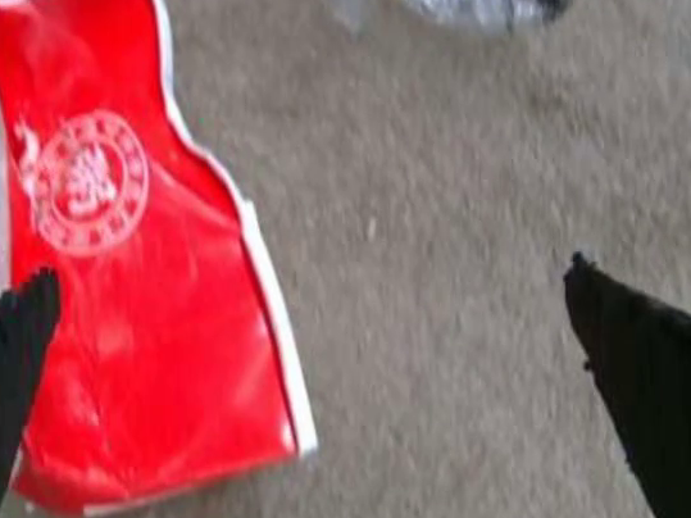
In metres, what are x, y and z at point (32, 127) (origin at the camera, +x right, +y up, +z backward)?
(-0.105, 0.033, -0.198)

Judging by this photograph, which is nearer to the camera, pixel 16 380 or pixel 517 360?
pixel 16 380

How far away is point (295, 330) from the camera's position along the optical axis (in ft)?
0.776

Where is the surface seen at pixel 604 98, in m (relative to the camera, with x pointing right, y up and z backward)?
(0.120, 0.056, -0.314)

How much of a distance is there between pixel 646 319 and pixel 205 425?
0.120 meters

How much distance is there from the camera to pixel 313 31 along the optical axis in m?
0.282

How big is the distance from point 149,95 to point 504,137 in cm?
15.7

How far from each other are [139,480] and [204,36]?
154 mm

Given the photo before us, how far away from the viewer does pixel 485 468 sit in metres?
0.240

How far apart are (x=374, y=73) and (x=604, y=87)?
11.4cm

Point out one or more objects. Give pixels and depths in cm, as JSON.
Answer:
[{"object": "crushed red-and-white paper cup", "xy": [126, 254], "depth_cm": 18.8}]

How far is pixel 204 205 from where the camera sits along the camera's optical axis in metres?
0.206

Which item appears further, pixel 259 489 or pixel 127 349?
pixel 259 489

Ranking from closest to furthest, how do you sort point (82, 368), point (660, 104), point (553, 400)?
point (82, 368), point (553, 400), point (660, 104)

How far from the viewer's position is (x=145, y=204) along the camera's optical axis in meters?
0.195

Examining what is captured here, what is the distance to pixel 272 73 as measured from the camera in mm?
269

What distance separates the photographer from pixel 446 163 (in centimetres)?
27.8

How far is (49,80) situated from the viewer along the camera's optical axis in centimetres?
20.4
